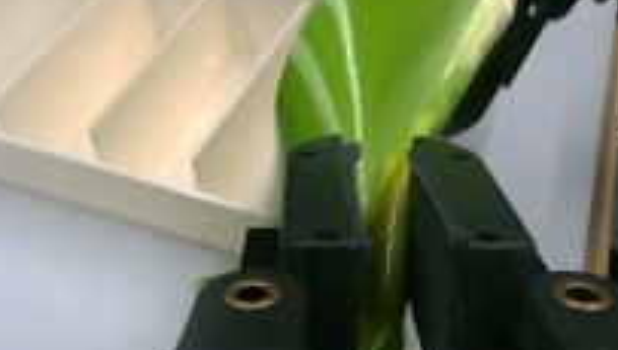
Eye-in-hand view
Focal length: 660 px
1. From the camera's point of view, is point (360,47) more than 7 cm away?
Yep.
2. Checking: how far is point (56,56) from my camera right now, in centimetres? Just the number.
34
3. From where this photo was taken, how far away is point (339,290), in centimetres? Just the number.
8
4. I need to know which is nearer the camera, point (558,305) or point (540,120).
point (558,305)
